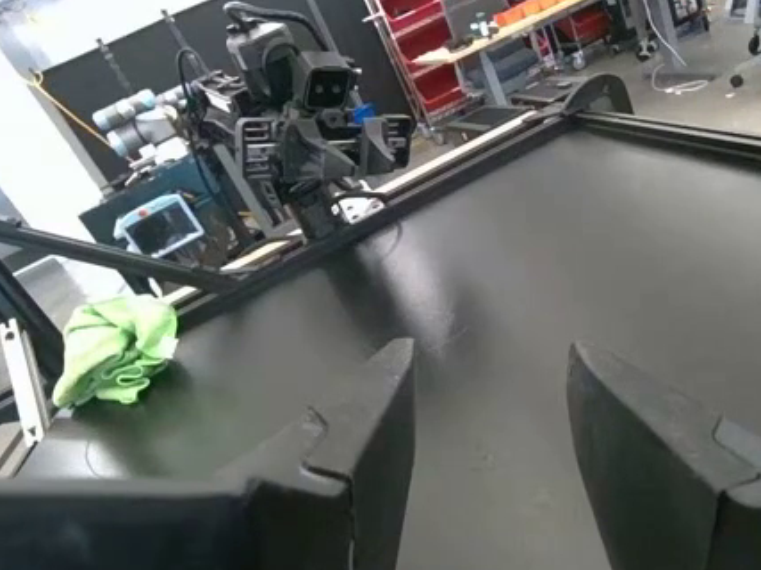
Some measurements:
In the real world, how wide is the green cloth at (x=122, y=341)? Maybe 112mm.
